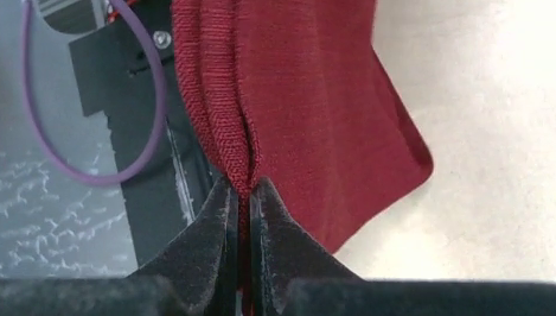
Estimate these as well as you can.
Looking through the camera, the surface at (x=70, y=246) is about 38 cm away.
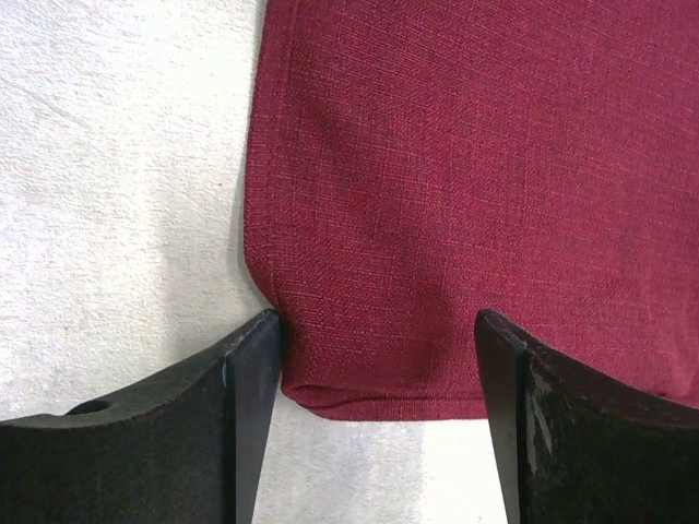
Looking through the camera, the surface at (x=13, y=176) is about 13 cm away.
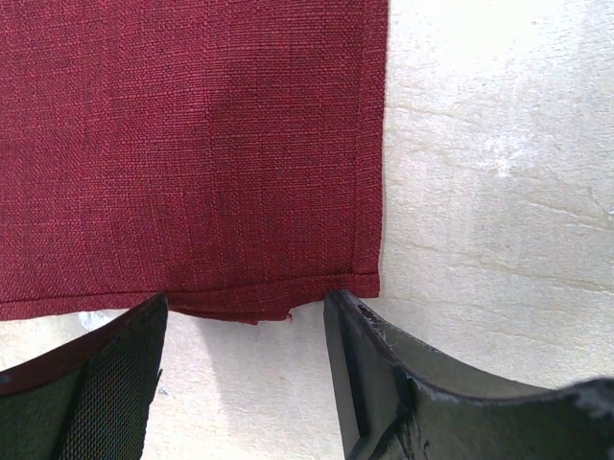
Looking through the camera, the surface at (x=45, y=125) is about 14 cm away.
